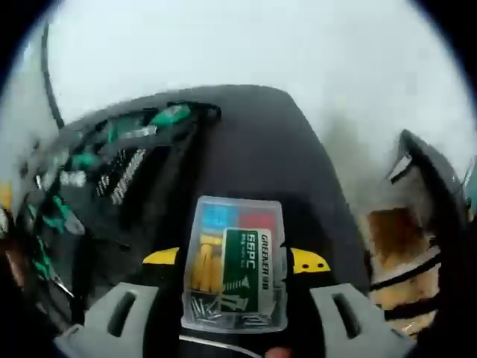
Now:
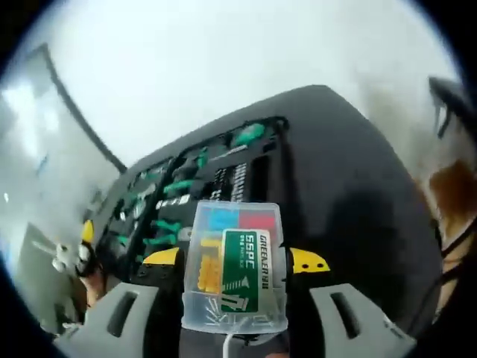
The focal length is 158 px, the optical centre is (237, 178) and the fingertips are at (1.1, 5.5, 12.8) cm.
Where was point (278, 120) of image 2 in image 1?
[210, 108]
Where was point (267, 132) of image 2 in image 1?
[189, 119]
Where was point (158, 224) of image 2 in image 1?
[56, 202]
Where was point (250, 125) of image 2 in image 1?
[176, 106]
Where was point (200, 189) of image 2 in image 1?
[95, 169]
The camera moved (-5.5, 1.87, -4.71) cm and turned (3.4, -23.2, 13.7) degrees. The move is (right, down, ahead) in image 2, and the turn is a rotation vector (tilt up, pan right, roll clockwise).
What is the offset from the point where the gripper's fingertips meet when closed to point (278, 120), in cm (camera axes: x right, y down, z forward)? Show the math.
Match in image 1: (210, 108)
Lens distortion: too large to triangulate
Depth ≈ 30.2 cm
Right of the camera ≈ 8.5 cm
Down from the camera ≈ -11.9 cm
From the fingertips = (right, down, depth) − fingertips = (8.5, -11.9, 30.2) − (1.1, 5.5, 12.8) = (7.4, -17.4, 17.4) cm
Between the fingers? no
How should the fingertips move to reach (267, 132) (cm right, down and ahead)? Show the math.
Match in image 1: (189, 119)
Lens distortion: too large to triangulate
Depth ≈ 28.7 cm
Right of the camera ≈ 5.9 cm
Down from the camera ≈ -8.7 cm
From the fingertips = (right, down, depth) − fingertips = (5.9, -8.7, 28.7) − (1.1, 5.5, 12.8) = (4.8, -14.2, 15.9) cm
Between the fingers? no
